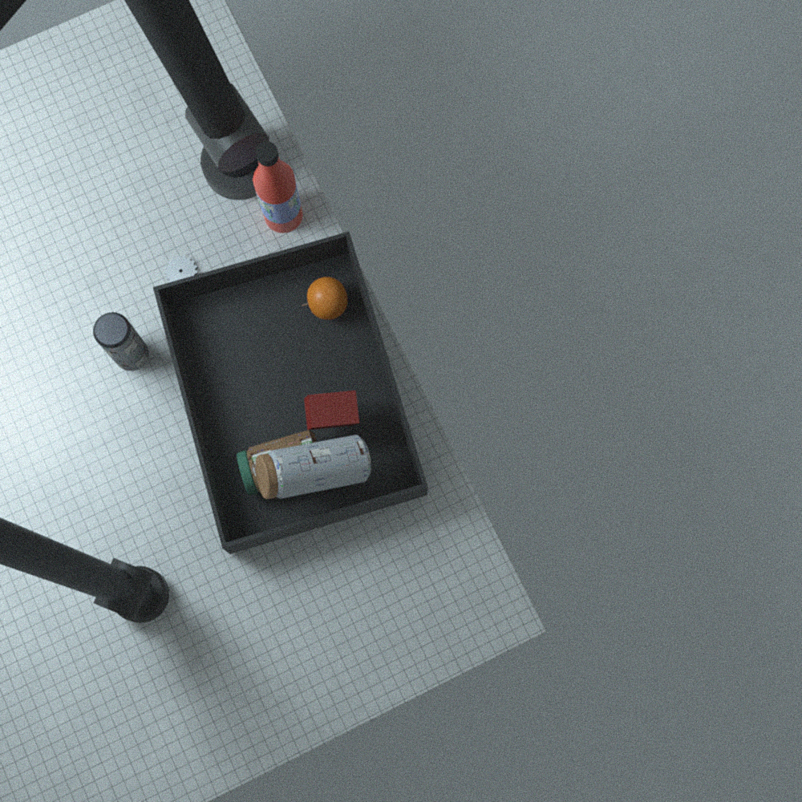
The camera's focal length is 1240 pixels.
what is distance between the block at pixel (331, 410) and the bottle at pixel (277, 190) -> ~1.1 feet
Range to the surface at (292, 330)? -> ~6.1 feet
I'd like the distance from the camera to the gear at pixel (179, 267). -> ~6.2 feet
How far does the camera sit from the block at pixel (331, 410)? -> ~5.7 feet
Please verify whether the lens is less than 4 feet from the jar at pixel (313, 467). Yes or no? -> No
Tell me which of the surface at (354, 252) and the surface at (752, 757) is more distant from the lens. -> The surface at (752, 757)
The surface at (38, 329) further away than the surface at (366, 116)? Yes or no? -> No
